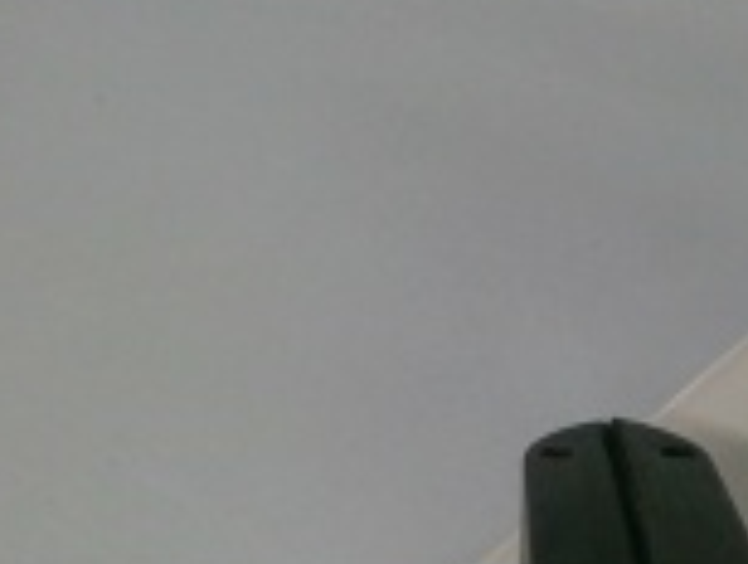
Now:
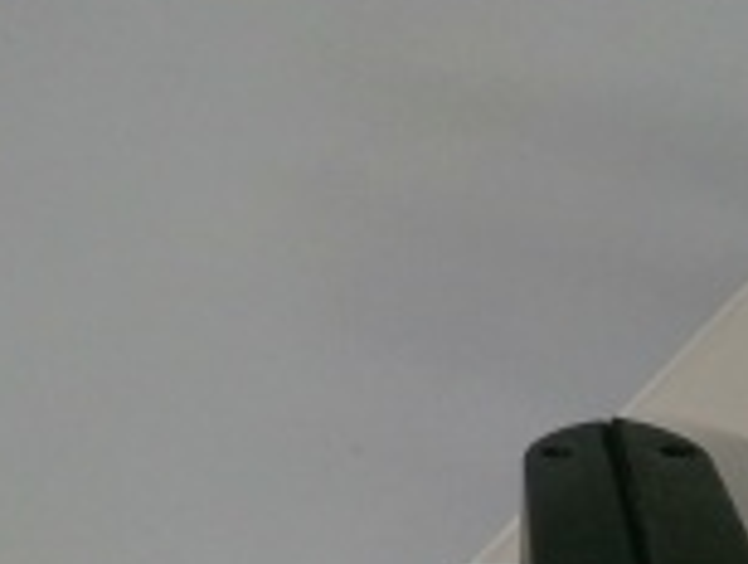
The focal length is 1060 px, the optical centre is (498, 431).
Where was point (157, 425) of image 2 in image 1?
[387, 209]
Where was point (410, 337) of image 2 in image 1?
[650, 136]
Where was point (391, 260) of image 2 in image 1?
[630, 61]
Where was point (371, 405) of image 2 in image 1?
[609, 200]
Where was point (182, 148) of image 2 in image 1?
out of view
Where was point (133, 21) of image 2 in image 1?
out of view
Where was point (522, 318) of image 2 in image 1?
out of view
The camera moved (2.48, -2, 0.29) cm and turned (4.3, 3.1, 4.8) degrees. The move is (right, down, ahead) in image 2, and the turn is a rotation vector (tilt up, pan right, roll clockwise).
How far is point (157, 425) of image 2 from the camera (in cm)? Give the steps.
Match in image 1: (387, 209)
Lens distortion: small
With the camera's turn undone = (387, 209) rotated by (-4.3, -3.1, -4.8) degrees = (316, 302)
Disparity in x = 316 − 157 = 159 px
Pixels from centre = 316 − 498 = -182 px
Depth = (focal length × move right − pixels from centre × move ahead) / disparity = (1060 × 2.48 − (-182) × 0.29) / 159 = (2628.8 − (-52.78)) / 159 = 2681.58 / 159 = 16.9 cm
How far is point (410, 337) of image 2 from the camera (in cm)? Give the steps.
Match in image 1: (650, 136)
Lens distortion: small
With the camera's turn undone = (650, 136) rotated by (-4.3, -3.1, -4.8) degrees = (568, 212)
Disparity in x = 568 − 410 = 158 px
Pixels from centre = 568 − 498 = 70 px
Depth = (focal length × move right − pixels from centre × move ahead) / disparity = (1060 × 2.48 − 70 × 0.29) / 158 = (2628.8 − 20.3) / 158 = 2608.5 / 158 = 16.5 cm
